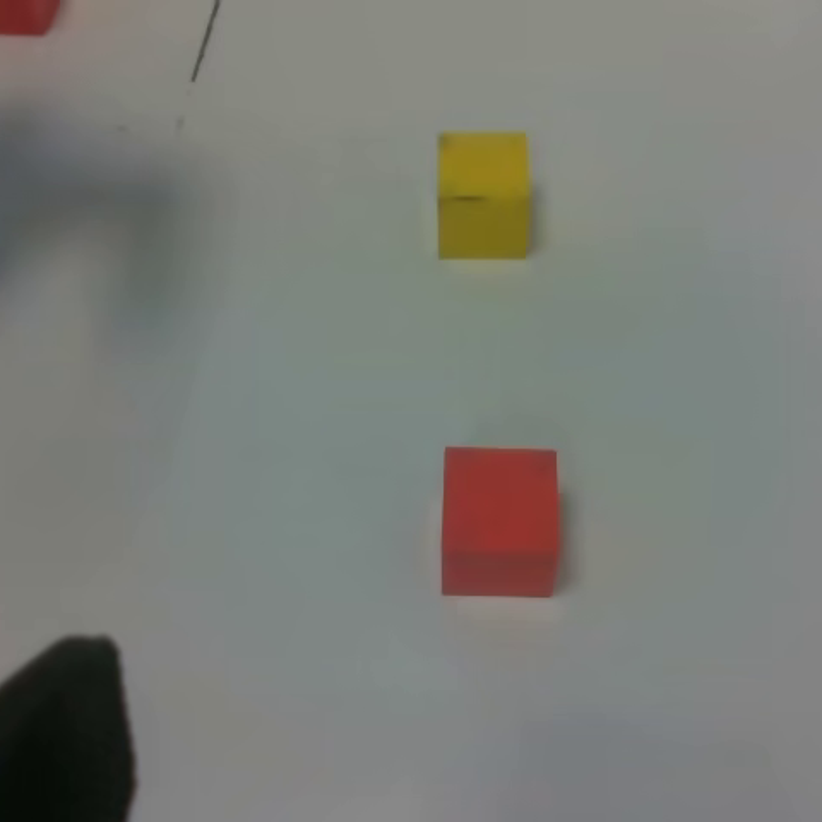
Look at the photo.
<question>If pixel rows were numbered from the bottom of the photo upward, which of the red block seen at (502, 523) or the yellow cube seen at (483, 196) would sit on a lower-numbered row?</question>
<answer>the red block</answer>
<question>If objects in the photo were listed from top to bottom, which of the red block seen at (502, 523) or the yellow cube seen at (483, 196) would come earlier?</question>
<answer>the yellow cube</answer>
